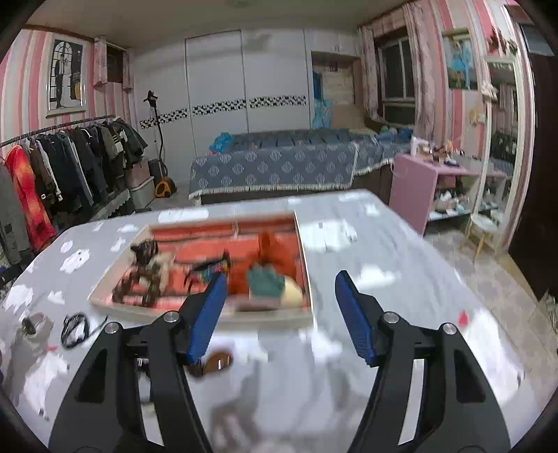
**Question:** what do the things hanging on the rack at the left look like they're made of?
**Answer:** fabric

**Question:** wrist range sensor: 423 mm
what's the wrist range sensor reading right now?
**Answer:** 423 mm

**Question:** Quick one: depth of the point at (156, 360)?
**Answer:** 0.05 m

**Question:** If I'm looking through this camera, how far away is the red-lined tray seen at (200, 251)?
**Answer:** 0.37 m

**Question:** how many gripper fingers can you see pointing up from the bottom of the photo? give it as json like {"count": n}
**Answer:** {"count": 2}

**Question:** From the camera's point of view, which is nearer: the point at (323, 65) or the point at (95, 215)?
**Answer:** The point at (95, 215)

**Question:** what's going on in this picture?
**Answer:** a gripper is held over a pale table with a divided tray and some small dark items on it, in a room with striped walls, a rack of clothes and a patterned bed or couch at the back.

